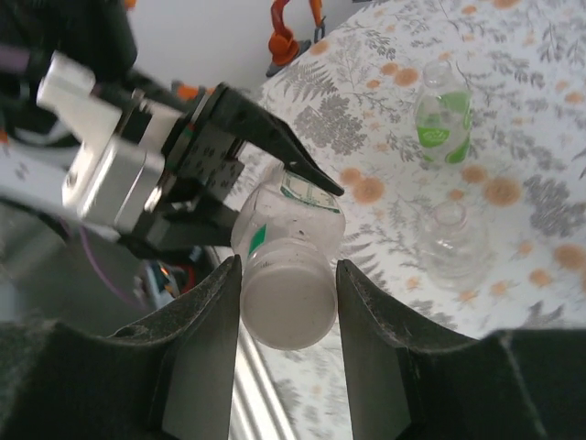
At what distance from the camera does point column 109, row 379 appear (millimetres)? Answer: 43 mm
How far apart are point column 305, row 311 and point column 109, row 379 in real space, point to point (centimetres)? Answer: 10.2 cm
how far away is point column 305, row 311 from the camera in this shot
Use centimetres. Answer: 14.0 cm
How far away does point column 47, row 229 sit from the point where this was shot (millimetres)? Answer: 842 mm
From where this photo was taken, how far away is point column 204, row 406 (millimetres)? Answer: 74 mm
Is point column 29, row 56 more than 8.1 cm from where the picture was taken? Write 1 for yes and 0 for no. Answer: 1
